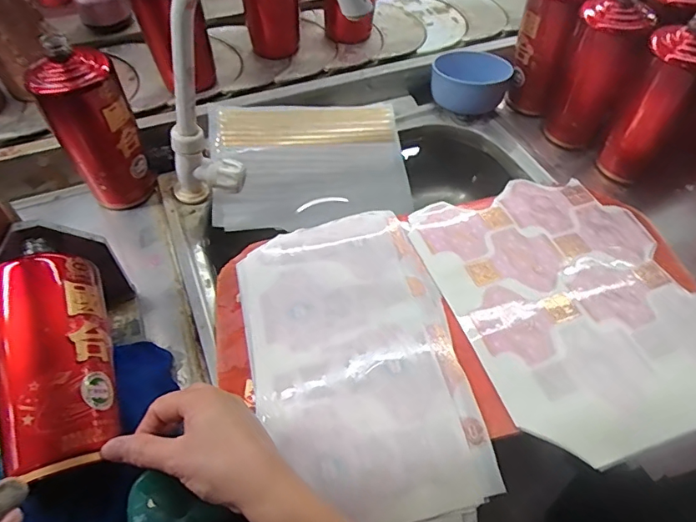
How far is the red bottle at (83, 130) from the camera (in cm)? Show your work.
Edges: (43, 32), (144, 201)
Physical span ≈ 21.7 cm
Span in pixels = √((144 - 43)² + (201 - 32)²) = 197 px
Focal length ≈ 490 px
Depth = focal length × physical span / span in pixels = 490 × 21.7 / 197 = 54.0 cm
